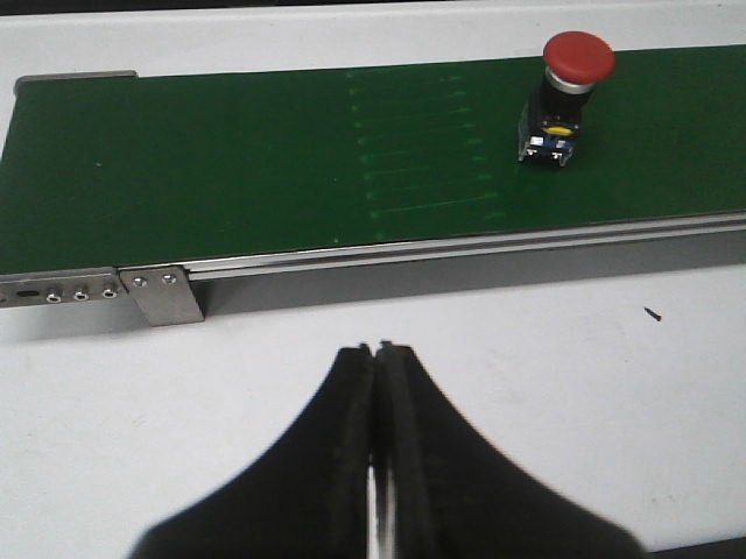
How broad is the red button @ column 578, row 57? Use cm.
Maybe 3.8 cm.
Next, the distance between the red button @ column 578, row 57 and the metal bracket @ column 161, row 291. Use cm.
27.1 cm
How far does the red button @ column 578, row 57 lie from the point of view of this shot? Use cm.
32.1 cm from the camera.
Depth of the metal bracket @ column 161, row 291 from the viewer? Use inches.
The depth is 13.1 in.
